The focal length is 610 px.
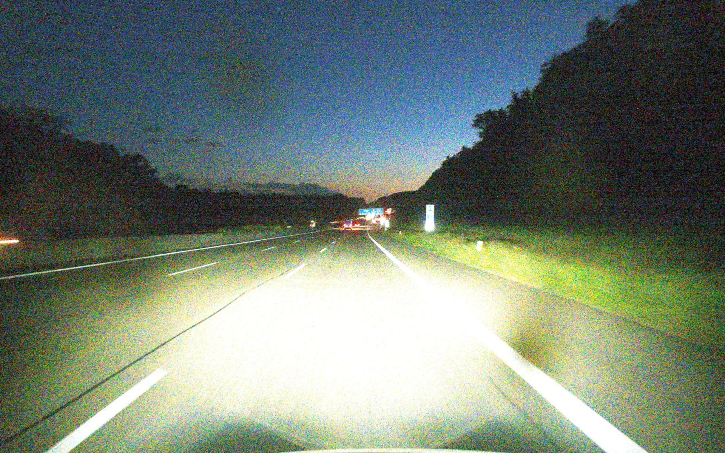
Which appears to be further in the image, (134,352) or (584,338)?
(584,338)

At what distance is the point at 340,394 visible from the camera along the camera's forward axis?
18.7ft

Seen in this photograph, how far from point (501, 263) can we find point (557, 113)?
3094 centimetres

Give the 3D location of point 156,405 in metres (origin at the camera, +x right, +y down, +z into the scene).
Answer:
(-1.83, 1.50, 5.24)

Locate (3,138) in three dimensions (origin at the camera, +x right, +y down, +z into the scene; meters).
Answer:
(-38.06, -8.39, 63.58)

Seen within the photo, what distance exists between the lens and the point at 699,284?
32.9 feet

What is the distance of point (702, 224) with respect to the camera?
15.8 metres

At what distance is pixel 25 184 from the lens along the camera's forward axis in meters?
68.1

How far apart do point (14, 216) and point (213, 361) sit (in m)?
73.4

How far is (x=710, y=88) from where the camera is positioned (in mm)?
25252

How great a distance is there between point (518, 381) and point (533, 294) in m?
8.74

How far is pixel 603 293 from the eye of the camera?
12.8 m

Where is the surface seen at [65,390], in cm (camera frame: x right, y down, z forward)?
(-283, 150, 570)

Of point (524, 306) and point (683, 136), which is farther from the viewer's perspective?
point (683, 136)

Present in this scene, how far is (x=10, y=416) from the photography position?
4896mm

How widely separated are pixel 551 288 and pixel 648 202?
22.1 feet

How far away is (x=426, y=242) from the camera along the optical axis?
152 feet

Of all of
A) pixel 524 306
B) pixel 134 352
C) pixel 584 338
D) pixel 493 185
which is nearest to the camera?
pixel 134 352

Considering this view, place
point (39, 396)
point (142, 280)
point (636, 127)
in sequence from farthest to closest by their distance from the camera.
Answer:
point (636, 127) → point (142, 280) → point (39, 396)

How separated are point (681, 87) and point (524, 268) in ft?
49.9

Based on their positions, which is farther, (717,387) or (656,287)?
(656,287)

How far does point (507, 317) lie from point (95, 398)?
23.7ft

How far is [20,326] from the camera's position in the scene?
911cm
